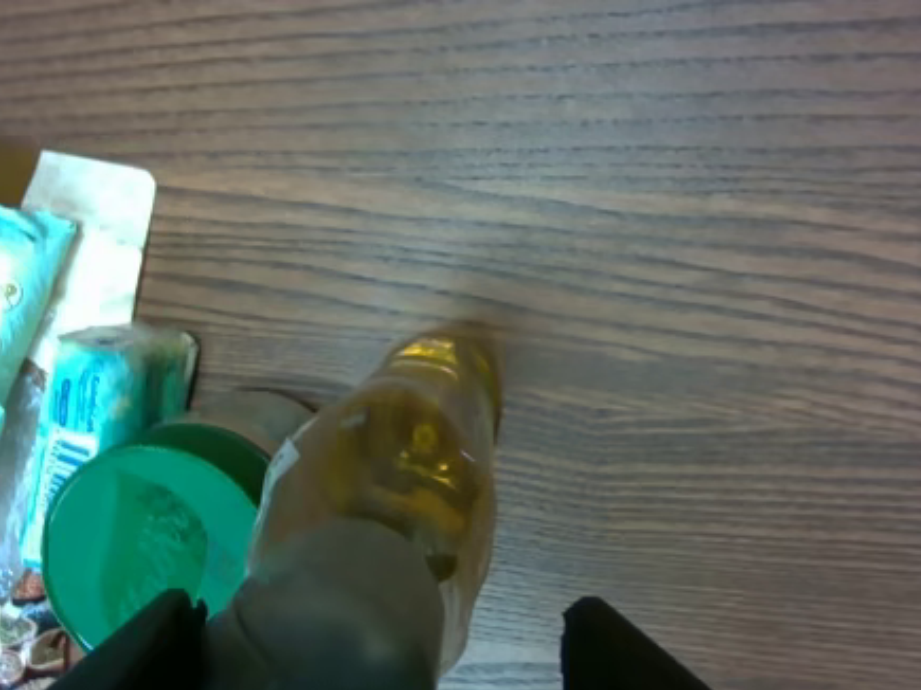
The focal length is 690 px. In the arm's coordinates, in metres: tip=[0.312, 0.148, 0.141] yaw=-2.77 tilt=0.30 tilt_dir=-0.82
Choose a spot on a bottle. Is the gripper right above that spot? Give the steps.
Bottle: at (335, 638)
Spot straight below the gripper: (397, 630)
Gap right in the picture ~ -0.006 m
Gap up in the picture ~ 0.007 m
Picture right, in the arm's axes = (cos(yaw), sin(yaw)) = (cos(-2.77), sin(-2.77)) = (-0.932, -0.363)
Picture up, in the arm's axes = (-sin(yaw), cos(yaw)) = (0.363, -0.932)
Move = gap right * picture right + gap up * picture up = -0.006 * (-0.932, -0.363) + 0.007 * (0.363, -0.932) = (0.008, -0.004) m
New position = tip + move = (0.312, 0.148) + (0.008, -0.004) = (0.320, 0.144) m
Distance to move = sqrt(0.008**2 + (-0.004)**2) = 0.009 m
Lined up (within 0.02 m)? 0.009 < 0.02, so yes
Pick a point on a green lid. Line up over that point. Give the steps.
Green lid: at (147, 532)
Spot straight below the gripper: (397, 630)
Gap right in the picture ~ -0.072 m
Gap up in the picture ~ -0.016 m (as if seen from straight overhead; perspective puts the point's pixel above the landing spot)
Picture right, in the arm's axes = (cos(yaw), sin(yaw)) = (cos(-2.77), sin(-2.77)) = (-0.932, -0.363)
Picture up, in the arm's axes = (-sin(yaw), cos(yaw)) = (0.363, -0.932)
Move = gap right * picture right + gap up * picture up = -0.072 * (-0.932, -0.363) + (-0.016) * (0.363, -0.932) = (0.061, 0.041) m
New position = tip + move = (0.312, 0.148) + (0.061, 0.041) = (0.373, 0.189) m
Distance to move = sqrt(0.061**2 + 0.041**2) = 0.073 m
Lined up before moving (within 0.02 m)? 0.073 >= 0.02, so no
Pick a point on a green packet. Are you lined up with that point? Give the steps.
Green packet: at (119, 384)
Spot straight below the gripper: (397, 630)
Gap right in the picture ~ -0.097 m
Gap up in the picture ~ 0.016 m
Picture right, in the arm's axes = (cos(yaw), sin(yaw)) = (cos(-2.77), sin(-2.77)) = (-0.932, -0.363)
Picture up, in the arm's axes = (-sin(yaw), cos(yaw)) = (0.363, -0.932)
Move = gap right * picture right + gap up * picture up = -0.097 * (-0.932, -0.363) + 0.016 * (0.363, -0.932) = (0.096, 0.020) m
New position = tip + move = (0.312, 0.148) + (0.096, 0.020) = (0.408, 0.168) m
Distance to move = sqrt(0.096**2 + 0.020**2) = 0.098 m
Lined up (within 0.02 m)? 0.098 >= 0.02, so no
